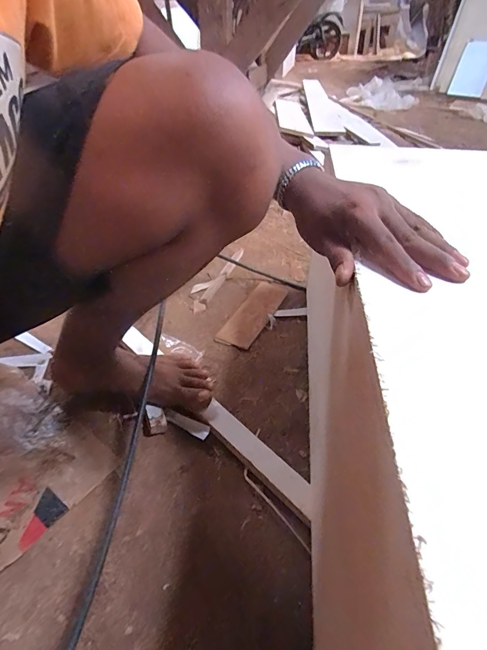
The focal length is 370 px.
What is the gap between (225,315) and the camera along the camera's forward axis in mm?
736

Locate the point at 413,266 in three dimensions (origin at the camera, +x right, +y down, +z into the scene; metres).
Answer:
(0.128, -0.044, 0.272)

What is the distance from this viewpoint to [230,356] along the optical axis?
2.148ft

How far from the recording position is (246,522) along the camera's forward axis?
445 mm

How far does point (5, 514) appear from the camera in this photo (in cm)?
45.1

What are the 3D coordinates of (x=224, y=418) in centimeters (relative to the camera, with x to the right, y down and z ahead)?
(-2.7, 13.5, 53.4)

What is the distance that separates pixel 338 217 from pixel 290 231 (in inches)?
29.31

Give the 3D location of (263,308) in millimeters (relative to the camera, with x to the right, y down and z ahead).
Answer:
(42, -34, 747)

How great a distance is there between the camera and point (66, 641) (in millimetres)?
369

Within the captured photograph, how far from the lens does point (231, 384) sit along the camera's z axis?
1.987ft

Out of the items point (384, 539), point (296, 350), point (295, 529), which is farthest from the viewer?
point (296, 350)

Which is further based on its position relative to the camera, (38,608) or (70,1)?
(38,608)

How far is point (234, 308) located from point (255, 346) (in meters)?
0.115

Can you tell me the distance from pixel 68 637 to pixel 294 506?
0.259m

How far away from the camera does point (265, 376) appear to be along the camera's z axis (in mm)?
618

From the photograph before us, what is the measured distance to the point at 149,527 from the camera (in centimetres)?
44.2

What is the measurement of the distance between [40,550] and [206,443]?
21.7 cm

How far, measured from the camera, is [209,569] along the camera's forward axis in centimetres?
41.3

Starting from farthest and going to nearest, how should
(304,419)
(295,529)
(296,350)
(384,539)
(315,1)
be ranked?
1. (315,1)
2. (296,350)
3. (304,419)
4. (295,529)
5. (384,539)

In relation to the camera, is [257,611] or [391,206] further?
[257,611]

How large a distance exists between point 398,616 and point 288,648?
0.117 m

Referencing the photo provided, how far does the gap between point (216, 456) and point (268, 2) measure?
72.38 inches
